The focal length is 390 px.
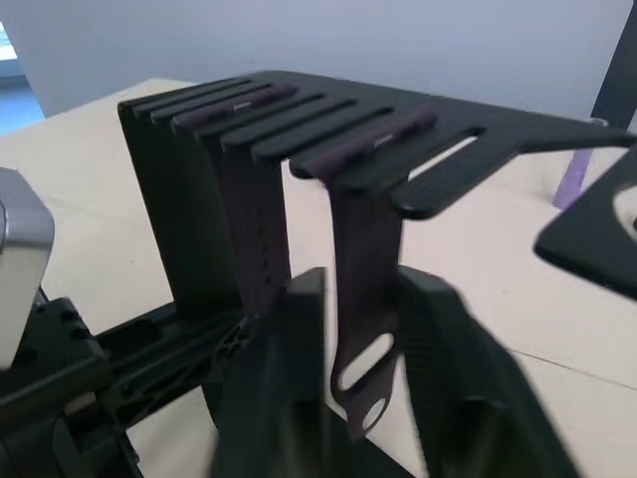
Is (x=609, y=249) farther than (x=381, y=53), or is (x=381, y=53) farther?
(x=381, y=53)

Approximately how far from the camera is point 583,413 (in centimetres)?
20.4

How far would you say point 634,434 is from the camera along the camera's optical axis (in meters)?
0.195

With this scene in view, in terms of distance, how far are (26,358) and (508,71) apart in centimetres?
69.5

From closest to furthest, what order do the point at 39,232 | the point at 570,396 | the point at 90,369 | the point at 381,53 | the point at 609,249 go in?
1. the point at 609,249
2. the point at 39,232
3. the point at 90,369
4. the point at 570,396
5. the point at 381,53

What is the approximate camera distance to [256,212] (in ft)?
0.320

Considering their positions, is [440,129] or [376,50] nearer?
[440,129]

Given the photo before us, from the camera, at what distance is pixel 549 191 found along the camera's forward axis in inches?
15.00

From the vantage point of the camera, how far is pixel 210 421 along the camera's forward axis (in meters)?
0.208

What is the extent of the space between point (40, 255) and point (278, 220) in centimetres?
5.2

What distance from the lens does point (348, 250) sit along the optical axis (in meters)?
0.079

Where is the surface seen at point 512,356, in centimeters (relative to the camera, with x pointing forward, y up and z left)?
(6.7, -2.0, -3.4)

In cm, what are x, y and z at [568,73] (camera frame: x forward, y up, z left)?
(57.4, 24.7, -37.8)

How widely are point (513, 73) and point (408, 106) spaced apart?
647mm

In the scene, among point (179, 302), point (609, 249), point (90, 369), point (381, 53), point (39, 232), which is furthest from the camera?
point (381, 53)

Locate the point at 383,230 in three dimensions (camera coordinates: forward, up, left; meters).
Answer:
(0.083, 0.002, -0.014)

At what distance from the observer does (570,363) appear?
8.96 inches

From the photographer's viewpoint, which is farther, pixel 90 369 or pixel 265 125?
pixel 90 369

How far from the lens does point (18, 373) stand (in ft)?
0.303

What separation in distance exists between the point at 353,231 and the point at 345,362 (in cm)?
3.8

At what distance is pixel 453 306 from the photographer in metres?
0.075

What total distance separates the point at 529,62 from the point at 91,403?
695 millimetres

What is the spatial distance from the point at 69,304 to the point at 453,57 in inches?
26.20
